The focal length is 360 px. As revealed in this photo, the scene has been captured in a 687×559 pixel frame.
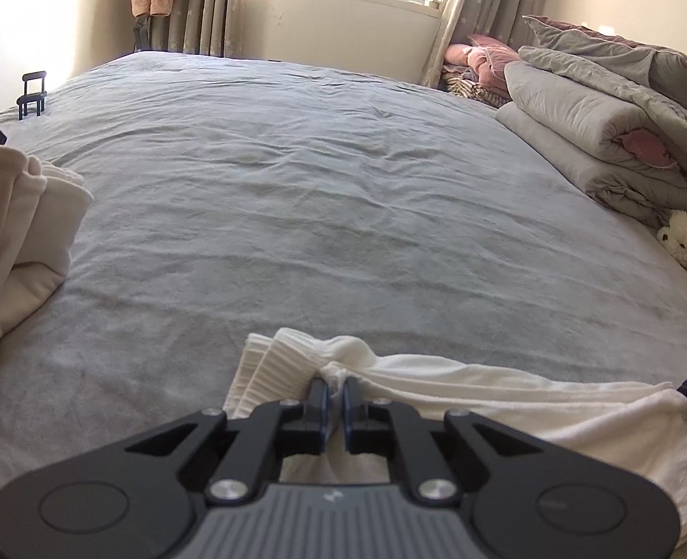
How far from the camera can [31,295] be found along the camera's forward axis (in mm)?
171

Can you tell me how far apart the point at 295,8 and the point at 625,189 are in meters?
2.181

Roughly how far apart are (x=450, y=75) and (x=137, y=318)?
2256mm

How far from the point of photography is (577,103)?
2.102ft

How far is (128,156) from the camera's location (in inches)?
13.97

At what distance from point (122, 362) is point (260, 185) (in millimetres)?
226

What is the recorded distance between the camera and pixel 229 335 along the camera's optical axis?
7.68 inches

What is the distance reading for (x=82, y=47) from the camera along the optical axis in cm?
130.0

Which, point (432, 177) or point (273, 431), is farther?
point (432, 177)

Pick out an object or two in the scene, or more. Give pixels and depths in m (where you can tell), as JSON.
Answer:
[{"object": "white garment", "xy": [504, 395]}, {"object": "small black stand", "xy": [31, 96]}, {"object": "grey bed", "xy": [314, 180], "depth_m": 0.367}, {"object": "ribbed cuff", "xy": [269, 371], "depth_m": 0.147}]

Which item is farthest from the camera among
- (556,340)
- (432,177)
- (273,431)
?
(432,177)

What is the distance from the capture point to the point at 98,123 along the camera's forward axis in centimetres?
45.2

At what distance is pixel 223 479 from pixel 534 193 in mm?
594

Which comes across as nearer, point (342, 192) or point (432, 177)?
point (342, 192)

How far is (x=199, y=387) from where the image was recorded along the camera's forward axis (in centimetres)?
16.5

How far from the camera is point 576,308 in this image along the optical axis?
29.0cm

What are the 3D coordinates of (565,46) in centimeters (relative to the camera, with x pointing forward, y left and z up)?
(75.2, -67.7, 71.9)

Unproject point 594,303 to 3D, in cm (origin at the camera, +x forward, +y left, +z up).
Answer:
(30.5, -26.3, -2.1)
